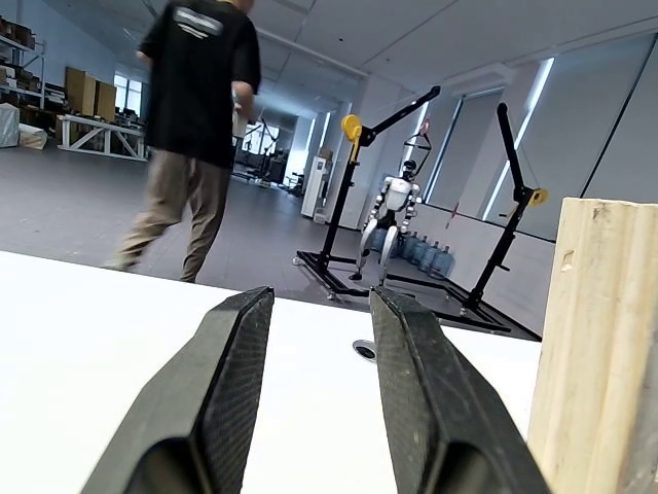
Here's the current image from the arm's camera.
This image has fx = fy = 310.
Q: Is pixel column 39, row 373 further away from the camera than pixel column 8, row 466?
a) Yes
b) No
A: a
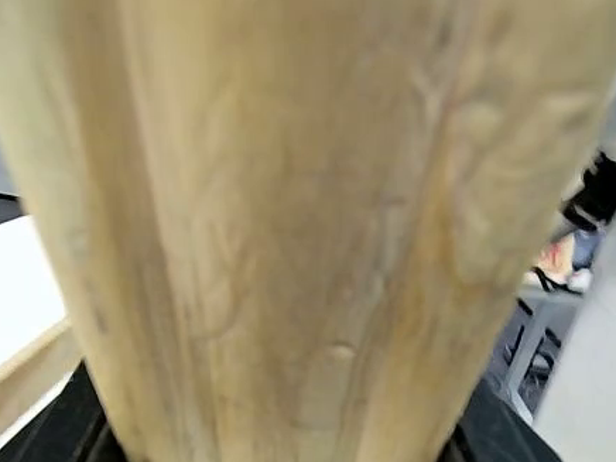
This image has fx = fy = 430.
Q: Is pixel column 101, row 9 further away from the camera than pixel column 380, row 452?
a) Yes
b) No
A: b
